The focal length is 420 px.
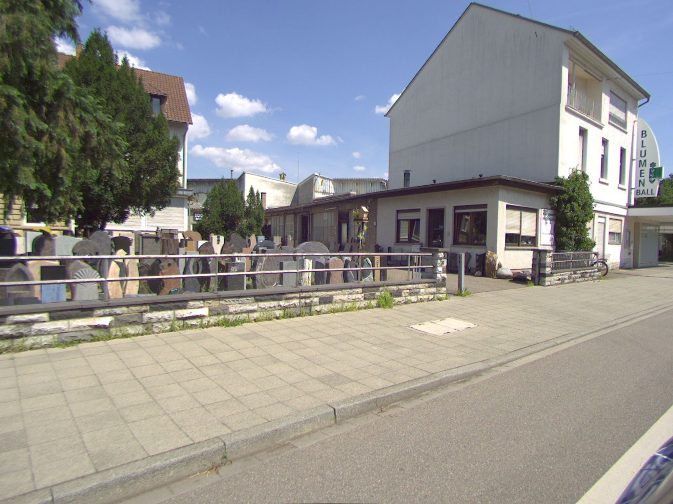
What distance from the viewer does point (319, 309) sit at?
734 cm

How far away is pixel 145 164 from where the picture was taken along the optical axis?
15180mm

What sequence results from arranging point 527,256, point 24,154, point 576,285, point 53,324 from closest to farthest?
point 53,324 → point 24,154 → point 576,285 → point 527,256

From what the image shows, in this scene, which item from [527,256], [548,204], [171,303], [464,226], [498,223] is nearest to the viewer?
[171,303]

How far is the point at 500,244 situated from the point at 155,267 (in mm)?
12070

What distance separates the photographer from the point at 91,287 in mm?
6441

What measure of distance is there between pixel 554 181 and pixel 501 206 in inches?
198

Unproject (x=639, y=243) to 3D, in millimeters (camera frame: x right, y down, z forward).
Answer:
(18992, -515, 26439)

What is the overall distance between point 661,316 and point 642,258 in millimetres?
21207

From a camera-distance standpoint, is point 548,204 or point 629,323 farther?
point 548,204

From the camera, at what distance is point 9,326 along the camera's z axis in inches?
179

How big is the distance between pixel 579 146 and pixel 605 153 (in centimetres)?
410

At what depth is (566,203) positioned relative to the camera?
702 inches

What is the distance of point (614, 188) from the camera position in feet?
74.1

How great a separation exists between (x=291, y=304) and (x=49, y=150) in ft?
16.5

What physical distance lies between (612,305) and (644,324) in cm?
203

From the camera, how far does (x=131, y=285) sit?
688cm

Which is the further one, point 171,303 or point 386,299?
point 386,299

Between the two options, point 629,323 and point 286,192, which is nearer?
point 629,323

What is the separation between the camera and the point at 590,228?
1937 cm

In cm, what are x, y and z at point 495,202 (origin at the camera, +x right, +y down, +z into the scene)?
(575, -173, 1513)

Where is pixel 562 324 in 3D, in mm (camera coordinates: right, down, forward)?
(4181, 1283, 7784)

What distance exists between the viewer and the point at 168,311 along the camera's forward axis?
5.66 metres
